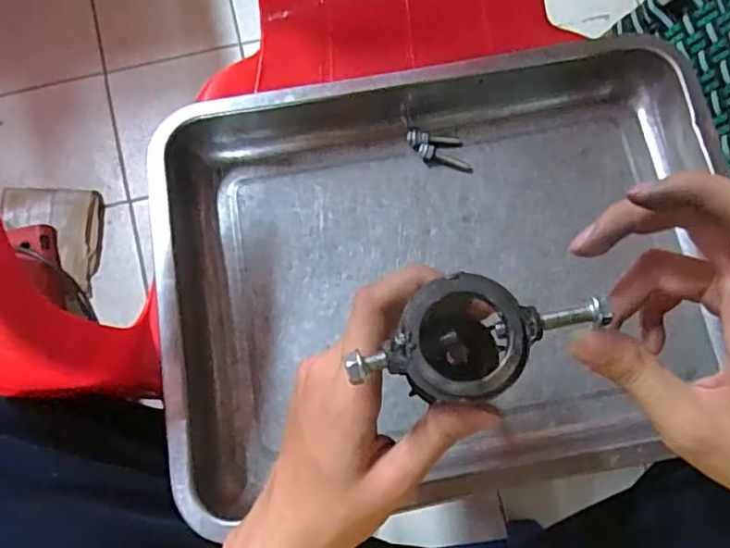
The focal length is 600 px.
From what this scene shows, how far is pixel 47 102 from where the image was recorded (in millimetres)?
926

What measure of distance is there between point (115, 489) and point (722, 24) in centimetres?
76.5

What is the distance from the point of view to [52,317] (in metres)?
0.349

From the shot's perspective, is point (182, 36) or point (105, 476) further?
point (182, 36)

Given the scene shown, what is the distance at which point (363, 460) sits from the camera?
255 mm

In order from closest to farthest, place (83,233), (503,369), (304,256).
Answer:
(503,369)
(304,256)
(83,233)

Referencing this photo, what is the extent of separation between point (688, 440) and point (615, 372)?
1.46 inches

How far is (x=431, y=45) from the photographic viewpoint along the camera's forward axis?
49.9cm

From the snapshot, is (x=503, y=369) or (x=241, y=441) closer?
(x=503, y=369)

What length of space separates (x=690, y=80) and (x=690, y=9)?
383 mm

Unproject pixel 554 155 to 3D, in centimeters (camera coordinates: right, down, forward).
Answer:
(14.7, -9.1, 45.1)

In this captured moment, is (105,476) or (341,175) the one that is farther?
(341,175)

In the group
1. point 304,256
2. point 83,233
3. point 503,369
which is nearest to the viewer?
point 503,369

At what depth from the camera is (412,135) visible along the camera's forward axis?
0.453 metres

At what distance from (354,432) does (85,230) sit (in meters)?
0.756

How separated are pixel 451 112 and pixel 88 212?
63.1cm

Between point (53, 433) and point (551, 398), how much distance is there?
1.024ft

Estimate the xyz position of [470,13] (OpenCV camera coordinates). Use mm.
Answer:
(89, -218, 493)

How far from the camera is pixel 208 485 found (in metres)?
0.376

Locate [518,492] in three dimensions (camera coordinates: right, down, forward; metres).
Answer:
(0.211, 0.299, 0.802)

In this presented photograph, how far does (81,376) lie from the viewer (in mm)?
369

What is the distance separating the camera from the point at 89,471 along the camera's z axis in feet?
1.228

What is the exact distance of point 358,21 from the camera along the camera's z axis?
0.490 meters
